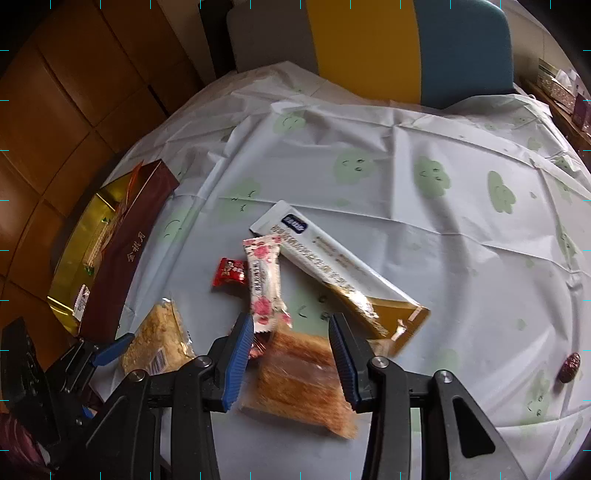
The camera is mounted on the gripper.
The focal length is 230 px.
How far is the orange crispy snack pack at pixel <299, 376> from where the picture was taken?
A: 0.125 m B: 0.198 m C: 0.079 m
A
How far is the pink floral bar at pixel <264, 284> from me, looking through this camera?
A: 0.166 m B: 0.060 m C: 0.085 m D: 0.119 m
A
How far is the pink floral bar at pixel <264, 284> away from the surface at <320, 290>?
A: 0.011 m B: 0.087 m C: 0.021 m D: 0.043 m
D
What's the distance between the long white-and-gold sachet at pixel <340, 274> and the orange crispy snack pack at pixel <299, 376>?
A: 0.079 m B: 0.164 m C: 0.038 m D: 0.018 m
A
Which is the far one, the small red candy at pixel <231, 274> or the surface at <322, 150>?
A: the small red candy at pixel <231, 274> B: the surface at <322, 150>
B
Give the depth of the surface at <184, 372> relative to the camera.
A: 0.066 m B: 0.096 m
A
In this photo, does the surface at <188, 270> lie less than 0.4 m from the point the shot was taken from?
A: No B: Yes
B
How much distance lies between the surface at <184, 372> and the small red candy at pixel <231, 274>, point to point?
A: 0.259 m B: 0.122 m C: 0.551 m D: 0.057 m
B
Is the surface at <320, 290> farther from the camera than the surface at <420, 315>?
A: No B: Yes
B
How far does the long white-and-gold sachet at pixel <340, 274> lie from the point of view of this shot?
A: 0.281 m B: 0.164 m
B
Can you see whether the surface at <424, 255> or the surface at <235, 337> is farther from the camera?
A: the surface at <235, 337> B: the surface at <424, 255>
B
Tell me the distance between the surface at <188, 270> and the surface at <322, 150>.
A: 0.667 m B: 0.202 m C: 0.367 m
B
